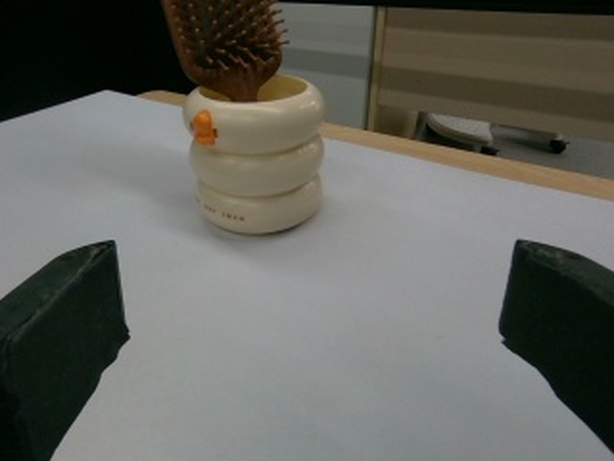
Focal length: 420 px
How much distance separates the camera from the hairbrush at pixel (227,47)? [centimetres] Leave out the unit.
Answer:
29.1
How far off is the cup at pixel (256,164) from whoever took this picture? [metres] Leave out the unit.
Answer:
0.283
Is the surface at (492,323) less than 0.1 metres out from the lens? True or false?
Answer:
false
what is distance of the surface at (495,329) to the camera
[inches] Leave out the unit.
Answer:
9.6
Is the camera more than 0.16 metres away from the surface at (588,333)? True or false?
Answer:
false
